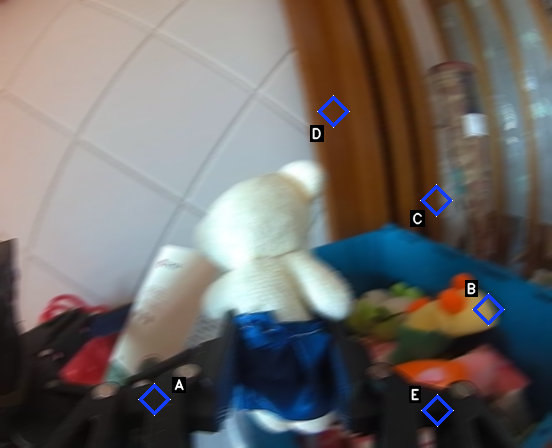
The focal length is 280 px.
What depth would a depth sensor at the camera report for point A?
Approx. 2.3 inches.
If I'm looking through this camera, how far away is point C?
Approx. 37.5 inches.
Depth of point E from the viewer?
Approx. 2.2 inches.
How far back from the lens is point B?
Approx. 12.2 inches.
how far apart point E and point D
Approx. 33.8 inches.
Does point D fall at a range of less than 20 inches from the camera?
No.
